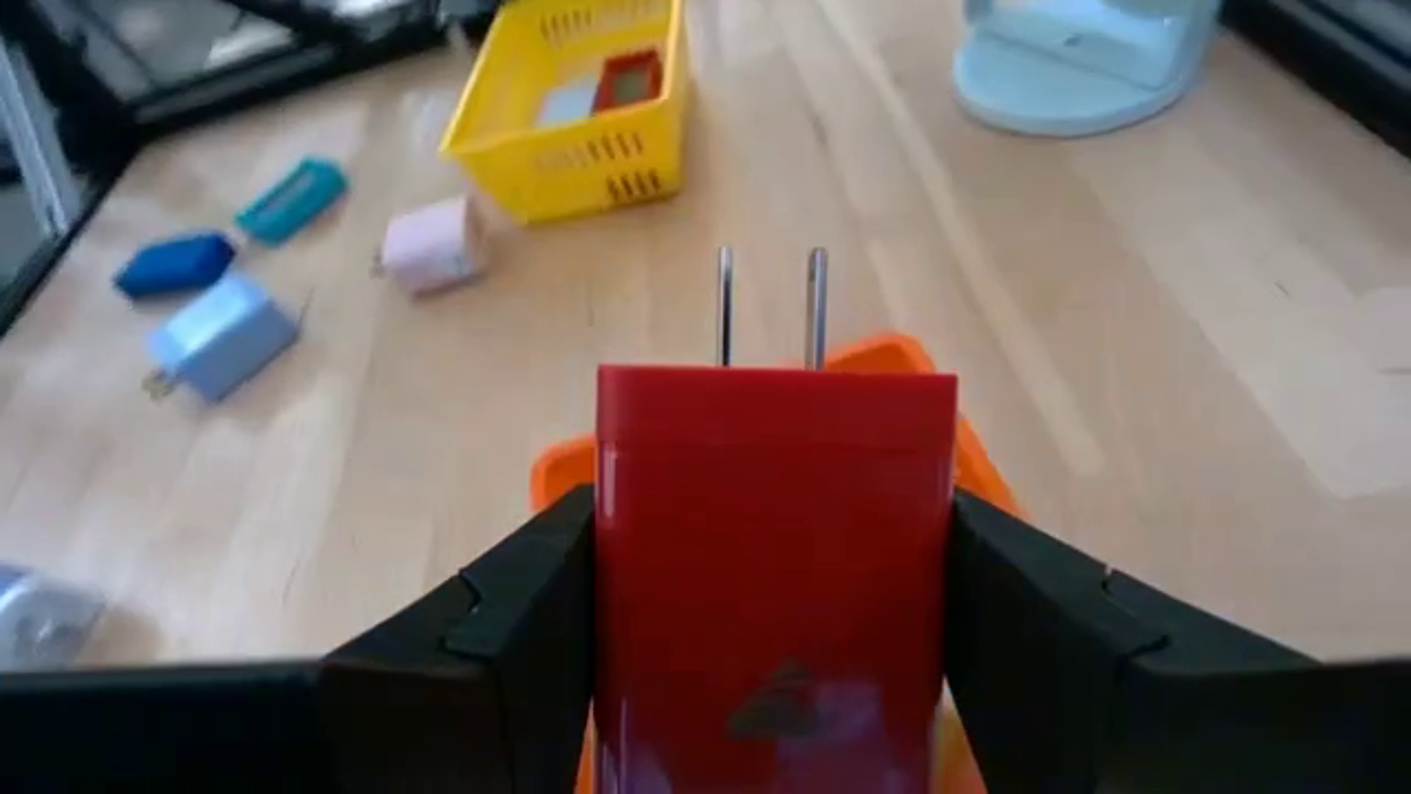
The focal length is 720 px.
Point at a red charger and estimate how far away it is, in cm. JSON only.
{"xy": [777, 466], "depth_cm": 8.3}
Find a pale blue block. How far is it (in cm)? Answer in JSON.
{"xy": [212, 345], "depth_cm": 33.8}
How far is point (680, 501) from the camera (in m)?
0.083
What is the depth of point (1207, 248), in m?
0.256
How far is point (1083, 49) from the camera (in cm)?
32.0
